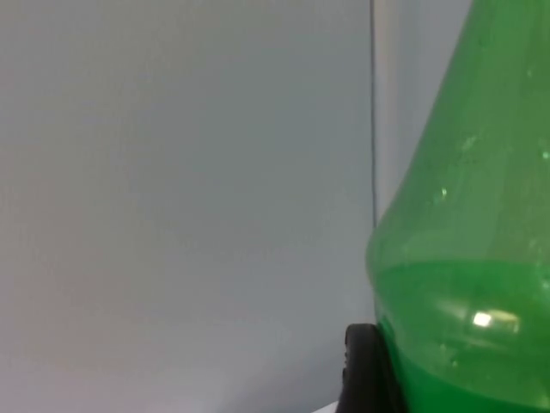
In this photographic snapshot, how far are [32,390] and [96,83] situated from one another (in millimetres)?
149

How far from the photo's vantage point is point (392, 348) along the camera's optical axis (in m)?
0.103

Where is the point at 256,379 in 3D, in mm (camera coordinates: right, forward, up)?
(-13, 324, -99)

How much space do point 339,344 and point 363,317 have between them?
0.079 ft

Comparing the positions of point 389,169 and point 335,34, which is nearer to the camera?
point 335,34

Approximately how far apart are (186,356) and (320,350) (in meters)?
0.094

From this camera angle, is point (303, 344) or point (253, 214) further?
point (303, 344)

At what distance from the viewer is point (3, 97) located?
8.54 inches

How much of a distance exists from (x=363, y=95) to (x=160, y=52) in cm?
12.1

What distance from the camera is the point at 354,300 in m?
0.348

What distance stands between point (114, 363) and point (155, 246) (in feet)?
0.212

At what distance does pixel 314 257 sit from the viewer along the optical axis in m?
0.321

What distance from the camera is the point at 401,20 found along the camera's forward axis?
1.000ft

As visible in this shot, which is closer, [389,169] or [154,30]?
[154,30]

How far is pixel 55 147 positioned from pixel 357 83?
0.542 ft

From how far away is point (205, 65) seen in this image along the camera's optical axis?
255 mm

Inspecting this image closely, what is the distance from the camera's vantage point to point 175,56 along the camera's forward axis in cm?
24.7

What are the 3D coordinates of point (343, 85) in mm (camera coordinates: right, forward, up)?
(36, 297, 73)

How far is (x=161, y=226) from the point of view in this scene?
266mm

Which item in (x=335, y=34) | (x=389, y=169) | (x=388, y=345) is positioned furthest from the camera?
(x=389, y=169)

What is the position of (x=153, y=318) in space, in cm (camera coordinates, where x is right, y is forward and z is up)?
(-6.6, 27.8, -5.4)

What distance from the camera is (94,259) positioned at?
25.4cm

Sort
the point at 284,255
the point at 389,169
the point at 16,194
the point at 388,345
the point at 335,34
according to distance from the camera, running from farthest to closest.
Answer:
the point at 389,169 > the point at 284,255 > the point at 335,34 > the point at 16,194 > the point at 388,345
